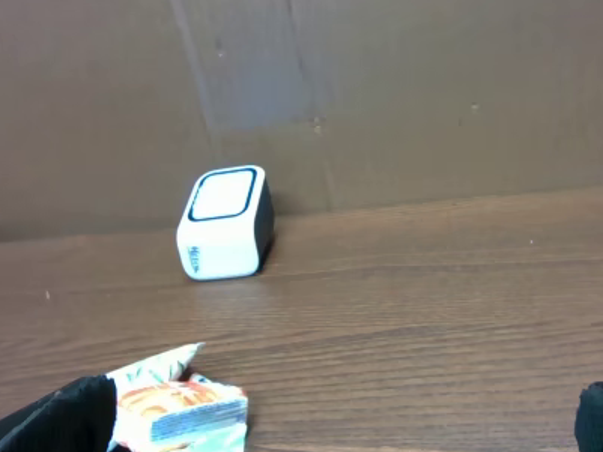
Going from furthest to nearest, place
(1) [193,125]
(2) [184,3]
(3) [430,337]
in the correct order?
(1) [193,125], (2) [184,3], (3) [430,337]

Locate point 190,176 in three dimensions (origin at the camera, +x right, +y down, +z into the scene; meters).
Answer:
(-0.156, -0.070, 0.710)

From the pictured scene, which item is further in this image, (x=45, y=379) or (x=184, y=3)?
(x=184, y=3)

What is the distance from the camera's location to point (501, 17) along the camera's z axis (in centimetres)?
51.2

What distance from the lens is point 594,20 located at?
1.600ft

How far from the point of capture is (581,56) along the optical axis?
1.661ft

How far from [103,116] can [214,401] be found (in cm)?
51.2

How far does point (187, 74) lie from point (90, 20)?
0.14 meters

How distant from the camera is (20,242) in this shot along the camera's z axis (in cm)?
81.6

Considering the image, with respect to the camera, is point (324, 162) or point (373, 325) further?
point (324, 162)

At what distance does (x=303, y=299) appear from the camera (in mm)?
483

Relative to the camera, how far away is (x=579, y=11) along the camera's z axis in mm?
488

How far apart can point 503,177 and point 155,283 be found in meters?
0.44

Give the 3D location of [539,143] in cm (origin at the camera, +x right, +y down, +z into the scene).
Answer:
(28.5, -9.9, 56.0)

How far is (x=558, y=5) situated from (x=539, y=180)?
20.0 cm

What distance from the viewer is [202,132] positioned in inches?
26.53

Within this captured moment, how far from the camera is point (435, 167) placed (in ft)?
1.99

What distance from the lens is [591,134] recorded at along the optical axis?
21.19 inches

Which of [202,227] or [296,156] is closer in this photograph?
[202,227]

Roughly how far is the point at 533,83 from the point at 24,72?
669 millimetres

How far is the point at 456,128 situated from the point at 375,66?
12.3 cm

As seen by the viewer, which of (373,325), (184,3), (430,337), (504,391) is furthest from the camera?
(184,3)

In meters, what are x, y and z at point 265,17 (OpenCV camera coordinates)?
(-0.041, -0.247, 0.582)
